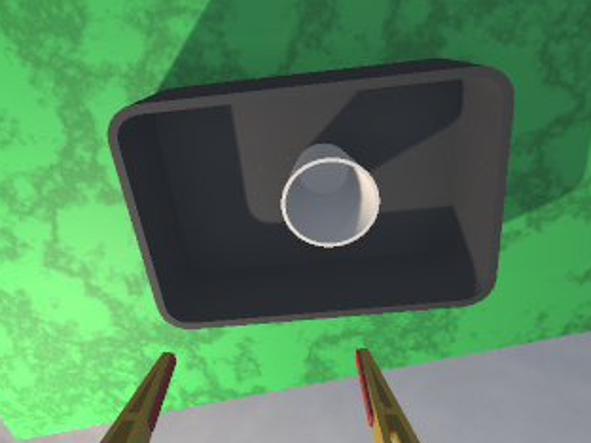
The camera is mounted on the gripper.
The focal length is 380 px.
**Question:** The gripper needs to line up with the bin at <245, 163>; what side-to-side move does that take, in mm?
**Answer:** Left 32 mm

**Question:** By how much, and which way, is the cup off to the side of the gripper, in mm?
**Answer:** Right 48 mm

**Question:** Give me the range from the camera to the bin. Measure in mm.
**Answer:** 365 mm

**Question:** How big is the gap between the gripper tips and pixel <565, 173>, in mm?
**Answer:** 364 mm

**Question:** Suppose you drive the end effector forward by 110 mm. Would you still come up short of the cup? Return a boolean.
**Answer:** True

